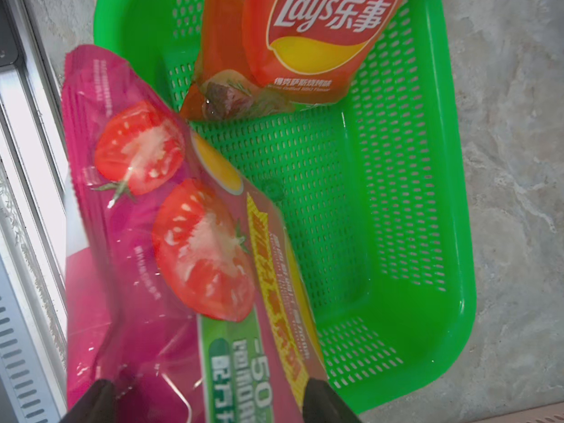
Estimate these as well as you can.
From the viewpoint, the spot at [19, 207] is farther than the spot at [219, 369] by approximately 16 centimetres.
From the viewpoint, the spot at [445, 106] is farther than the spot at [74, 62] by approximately 18 centimetres.
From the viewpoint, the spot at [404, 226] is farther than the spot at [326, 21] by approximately 12 centimetres.
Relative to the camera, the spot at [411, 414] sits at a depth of 44 centimetres.
